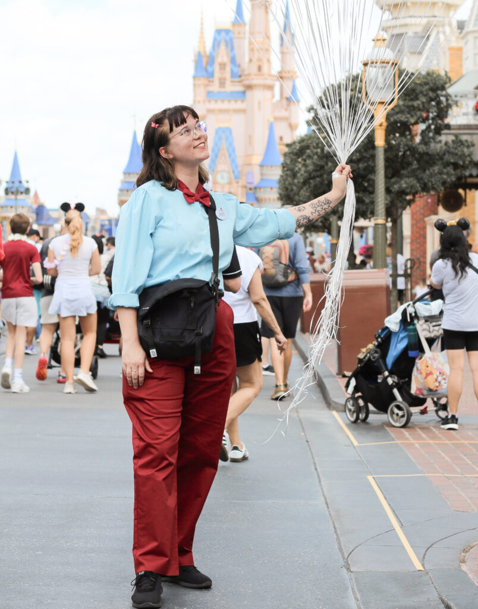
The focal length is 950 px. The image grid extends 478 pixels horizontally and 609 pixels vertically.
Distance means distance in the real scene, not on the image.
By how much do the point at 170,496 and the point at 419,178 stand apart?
2349 centimetres

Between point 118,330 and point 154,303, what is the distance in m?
10.7

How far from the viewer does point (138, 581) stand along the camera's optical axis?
12.2 feet

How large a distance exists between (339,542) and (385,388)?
342 cm

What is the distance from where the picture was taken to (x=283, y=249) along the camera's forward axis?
9.98m

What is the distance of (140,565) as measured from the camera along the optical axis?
3.74 meters

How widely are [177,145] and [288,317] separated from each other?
640 centimetres

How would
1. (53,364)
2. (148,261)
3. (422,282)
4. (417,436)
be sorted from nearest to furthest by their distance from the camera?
(148,261)
(417,436)
(53,364)
(422,282)

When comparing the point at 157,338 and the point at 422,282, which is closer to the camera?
the point at 157,338

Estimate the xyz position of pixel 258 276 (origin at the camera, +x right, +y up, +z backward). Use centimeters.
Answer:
(13, 19, -655)

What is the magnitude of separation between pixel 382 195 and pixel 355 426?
17.9 feet

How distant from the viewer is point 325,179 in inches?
1102

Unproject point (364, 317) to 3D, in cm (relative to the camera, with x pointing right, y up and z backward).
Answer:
(146, -15, -1106)

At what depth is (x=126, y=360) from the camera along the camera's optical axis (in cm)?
379

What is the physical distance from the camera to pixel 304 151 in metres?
32.3

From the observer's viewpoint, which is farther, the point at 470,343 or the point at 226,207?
the point at 470,343

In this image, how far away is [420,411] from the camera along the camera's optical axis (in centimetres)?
837

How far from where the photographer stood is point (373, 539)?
461 cm

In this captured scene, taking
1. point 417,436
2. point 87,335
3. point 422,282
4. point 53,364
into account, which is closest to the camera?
point 417,436

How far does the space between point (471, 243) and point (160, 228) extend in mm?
27560

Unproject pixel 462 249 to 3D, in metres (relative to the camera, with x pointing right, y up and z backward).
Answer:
(1.83, 0.45, -7.79)

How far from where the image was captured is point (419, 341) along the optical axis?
7.99 meters

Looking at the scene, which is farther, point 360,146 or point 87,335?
point 360,146
